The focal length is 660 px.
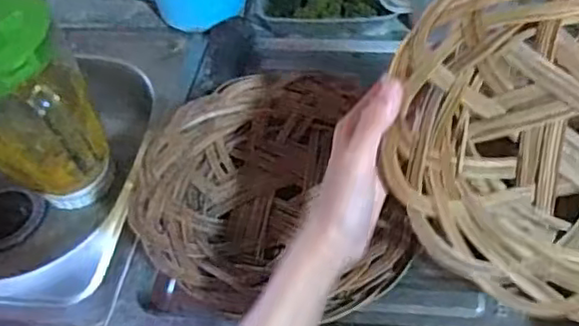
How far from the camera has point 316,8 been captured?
2.536 ft

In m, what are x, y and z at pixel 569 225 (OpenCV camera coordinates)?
(0.187, 0.042, 0.418)

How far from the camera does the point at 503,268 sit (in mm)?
431

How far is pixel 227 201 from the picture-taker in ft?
1.896

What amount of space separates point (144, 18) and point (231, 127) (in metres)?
0.316

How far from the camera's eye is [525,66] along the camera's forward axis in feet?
1.228

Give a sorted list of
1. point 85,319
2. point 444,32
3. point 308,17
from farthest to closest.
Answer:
point 308,17 → point 85,319 → point 444,32

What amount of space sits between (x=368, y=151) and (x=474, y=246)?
0.123 meters

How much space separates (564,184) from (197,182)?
1.027 ft

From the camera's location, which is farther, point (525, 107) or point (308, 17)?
point (308, 17)

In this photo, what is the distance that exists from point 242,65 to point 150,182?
0.244 metres

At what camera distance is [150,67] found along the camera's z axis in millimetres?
825

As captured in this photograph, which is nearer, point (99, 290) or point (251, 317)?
point (251, 317)

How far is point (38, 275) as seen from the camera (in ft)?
2.097

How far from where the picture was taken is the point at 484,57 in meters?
0.374

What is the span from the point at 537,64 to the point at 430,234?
0.131m

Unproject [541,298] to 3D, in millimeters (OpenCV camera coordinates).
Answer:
(172, 92, 426)

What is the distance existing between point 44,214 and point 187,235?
362 mm

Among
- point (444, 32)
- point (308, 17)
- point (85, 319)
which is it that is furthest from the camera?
point (308, 17)

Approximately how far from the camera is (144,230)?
1.774 ft

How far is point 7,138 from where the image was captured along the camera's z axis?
29.70 inches

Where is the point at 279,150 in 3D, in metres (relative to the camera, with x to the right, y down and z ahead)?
(-0.007, -0.011, 0.607)

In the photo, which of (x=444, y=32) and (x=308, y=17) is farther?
(x=308, y=17)
